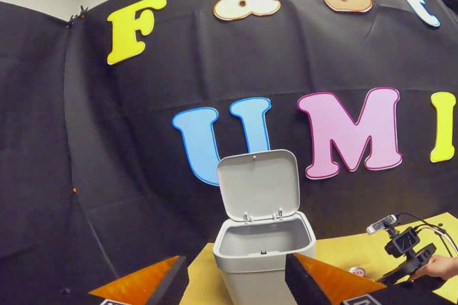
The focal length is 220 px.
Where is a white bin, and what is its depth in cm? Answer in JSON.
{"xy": [266, 230], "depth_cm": 57.2}
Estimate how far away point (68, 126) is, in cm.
65.3
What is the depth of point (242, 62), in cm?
64.5
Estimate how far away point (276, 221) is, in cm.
54.3
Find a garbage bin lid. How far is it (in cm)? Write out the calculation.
Position in the image: (259, 188)
Edges: (220, 191), (298, 180)
Apparent span = sqrt((298 - 220)^2 + (191 - 180)^2) = 79 px
Actual span: about 19.9 cm
Distance from the camera = focal length * actual span / apparent span = 220 * 19.9 / 79 = 55.4 cm
